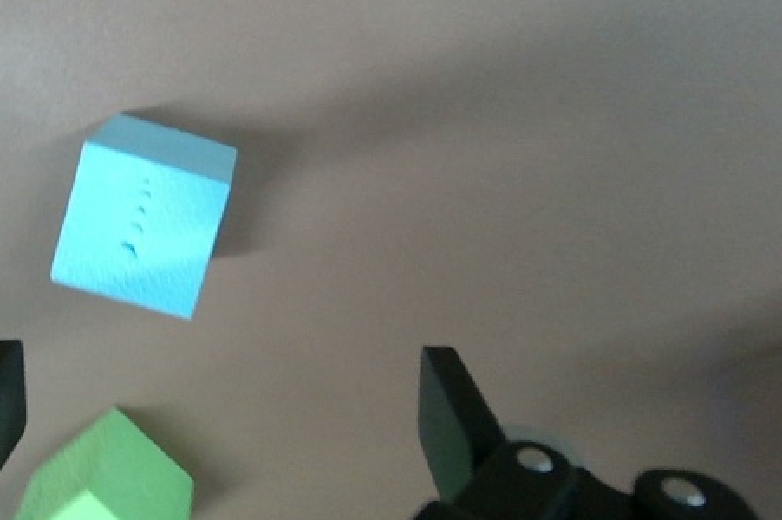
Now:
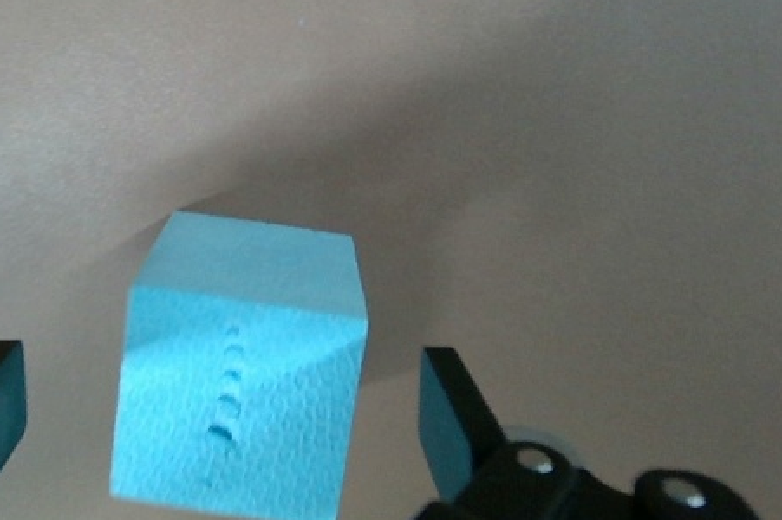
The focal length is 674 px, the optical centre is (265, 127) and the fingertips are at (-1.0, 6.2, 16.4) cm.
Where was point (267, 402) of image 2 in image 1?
[161, 230]
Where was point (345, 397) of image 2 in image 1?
[209, 232]
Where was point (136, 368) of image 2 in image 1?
[80, 195]
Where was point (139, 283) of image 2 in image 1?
[89, 141]
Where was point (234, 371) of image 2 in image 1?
[143, 208]
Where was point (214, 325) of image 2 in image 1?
[134, 175]
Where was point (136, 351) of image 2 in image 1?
[82, 184]
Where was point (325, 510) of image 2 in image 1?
[187, 306]
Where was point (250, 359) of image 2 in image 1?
[154, 201]
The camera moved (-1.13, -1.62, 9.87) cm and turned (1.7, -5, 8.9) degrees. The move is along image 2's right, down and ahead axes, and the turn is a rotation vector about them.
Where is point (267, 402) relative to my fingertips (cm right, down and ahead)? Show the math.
In image 1: (161, 230)
Lens distortion: small
Corrected for the turn = (161, 230) rotated by (-1.7, 5, -8.9) degrees = (239, 260)
Disparity in y = 260 - 402 = -142 px
Pixels from centre = 260 - 127 = 133 px
Depth = (focal length × move down - pixels from centre × move ahead) / disparity = (674 × (-1.62) - 133 × 9.87) / (-142) = (-1091.88 - 1312.71) / (-142) = -2404.59 / (-142) = 16.9 cm
Right of the camera = (x - centre x) × depth / focal length = (267 - 265) × 16.9 / 674 = 0.1 cm
Down from the camera = (y - centre y) × depth / focal length = (402 - 127) × 16.9 / 674 = 6.9 cm
From the fingertips = (right, down, depth) - fingertips = (0.1, 6.9, 16.9) - (-1.0, 6.2, 16.4) = (1.1, 0.7, 0.5) cm
Would closing now pinch that exact spot? yes
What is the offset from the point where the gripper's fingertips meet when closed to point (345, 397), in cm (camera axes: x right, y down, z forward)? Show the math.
In image 1: (209, 232)
Lens distortion: small
Corrected for the turn = (209, 232) rotated by (-1.7, 5, -8.9) degrees = (286, 255)
Disparity in y = 255 - 397 = -142 px
Pixels from centre = 255 - 127 = 128 px
Depth = (focal length × move down - pixels from centre × move ahead) / disparity = (674 × (-1.62) - 128 × 9.87) / (-142) = (-1091.88 - 1263.36) / (-142) = -2355.24 / (-142) = 16.6 cm
Right of the camera = (x - centre x) × depth / focal length = (345 - 265) × 16.6 / 674 = 2.0 cm
Down from the camera = (y - centre y) × depth / focal length = (397 - 127) × 16.6 / 674 = 6.6 cm
From the fingertips = (right, down, depth) - fingertips = (2.0, 6.6, 16.6) - (-1.0, 6.2, 16.4) = (3.0, 0.4, 0.2) cm
Would closing now pinch that exact spot? maybe
